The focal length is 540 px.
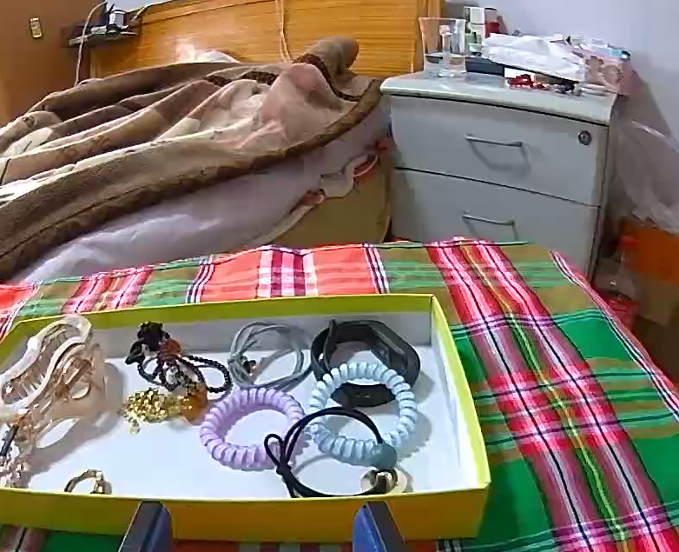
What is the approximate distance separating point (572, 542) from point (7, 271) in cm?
60.8

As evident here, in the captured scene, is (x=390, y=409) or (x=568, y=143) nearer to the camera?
(x=390, y=409)

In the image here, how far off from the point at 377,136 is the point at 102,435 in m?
0.858

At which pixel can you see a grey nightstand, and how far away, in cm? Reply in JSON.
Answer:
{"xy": [500, 165], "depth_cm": 87.9}

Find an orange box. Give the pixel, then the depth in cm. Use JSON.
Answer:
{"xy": [678, 260], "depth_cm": 94.7}

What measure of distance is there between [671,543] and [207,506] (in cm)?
21.0

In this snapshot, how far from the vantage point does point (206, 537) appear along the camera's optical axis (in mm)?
200

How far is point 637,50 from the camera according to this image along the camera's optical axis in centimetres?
103.3

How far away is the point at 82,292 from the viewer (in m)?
0.409

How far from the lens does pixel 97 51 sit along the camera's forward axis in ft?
6.213

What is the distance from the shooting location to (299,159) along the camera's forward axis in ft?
2.693

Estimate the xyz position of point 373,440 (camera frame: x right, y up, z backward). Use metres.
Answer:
(0.017, -0.077, -0.244)

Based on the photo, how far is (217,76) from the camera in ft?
3.997

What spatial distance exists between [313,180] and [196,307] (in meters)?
0.569

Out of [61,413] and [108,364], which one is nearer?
[61,413]

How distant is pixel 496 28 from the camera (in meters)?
1.177

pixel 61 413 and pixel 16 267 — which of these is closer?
pixel 61 413

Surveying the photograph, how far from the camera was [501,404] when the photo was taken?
279 mm

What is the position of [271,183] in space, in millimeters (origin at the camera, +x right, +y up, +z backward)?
(-97, 138, -785)
